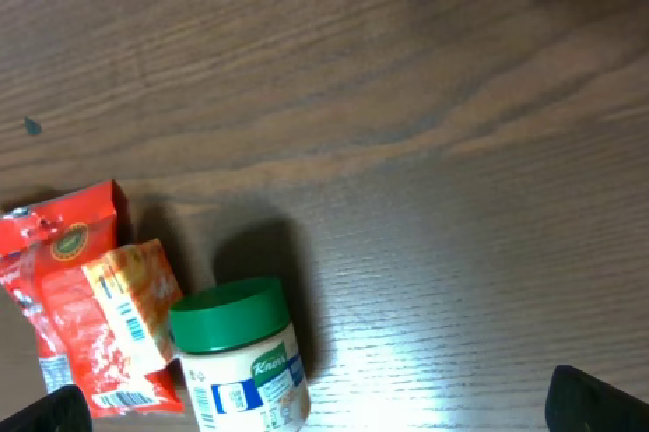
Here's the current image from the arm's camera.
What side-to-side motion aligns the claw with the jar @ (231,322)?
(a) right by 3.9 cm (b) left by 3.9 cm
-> b
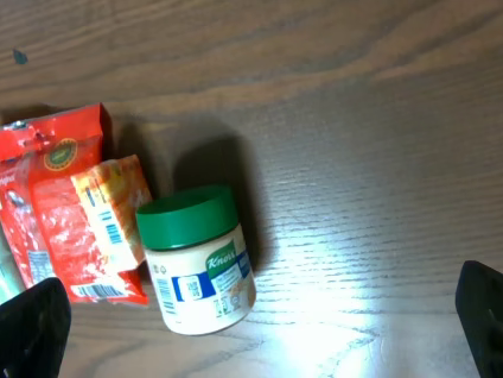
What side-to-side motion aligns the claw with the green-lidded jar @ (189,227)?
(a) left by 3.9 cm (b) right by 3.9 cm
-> a
